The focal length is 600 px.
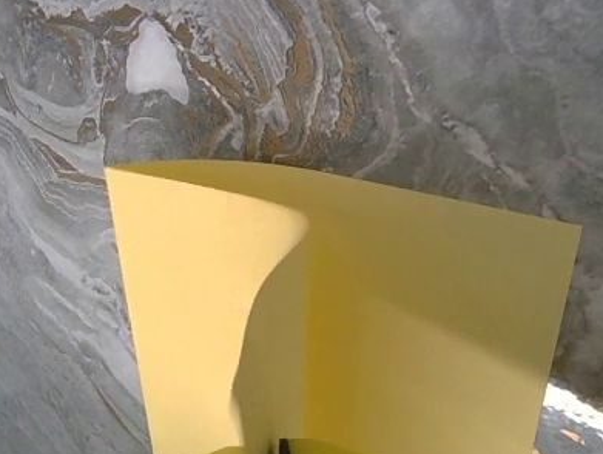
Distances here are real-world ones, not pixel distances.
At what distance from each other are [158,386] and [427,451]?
8.0cm

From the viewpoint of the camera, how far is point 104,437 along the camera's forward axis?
19.8 centimetres

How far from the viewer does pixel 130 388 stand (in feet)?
0.591

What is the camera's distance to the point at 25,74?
0.561ft

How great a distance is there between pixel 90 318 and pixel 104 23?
8.9 centimetres

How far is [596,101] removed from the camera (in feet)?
0.293

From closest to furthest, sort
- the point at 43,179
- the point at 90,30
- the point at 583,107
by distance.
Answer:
1. the point at 583,107
2. the point at 90,30
3. the point at 43,179

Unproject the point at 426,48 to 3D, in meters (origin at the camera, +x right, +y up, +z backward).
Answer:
(0.020, 0.029, -0.102)

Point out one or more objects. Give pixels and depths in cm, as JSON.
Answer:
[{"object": "sheet", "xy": [434, 335], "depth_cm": 11.0}]

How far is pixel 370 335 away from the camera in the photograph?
0.383ft

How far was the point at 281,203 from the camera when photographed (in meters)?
0.118

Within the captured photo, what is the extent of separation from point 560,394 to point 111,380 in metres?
0.134

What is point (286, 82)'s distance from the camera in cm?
11.9

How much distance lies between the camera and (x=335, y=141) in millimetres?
116

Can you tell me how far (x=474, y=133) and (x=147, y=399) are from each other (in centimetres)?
11.9

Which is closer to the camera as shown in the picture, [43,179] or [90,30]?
[90,30]

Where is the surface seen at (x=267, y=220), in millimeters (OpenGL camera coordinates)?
(-7, 1, -120)

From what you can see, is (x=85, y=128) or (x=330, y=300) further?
(x=85, y=128)
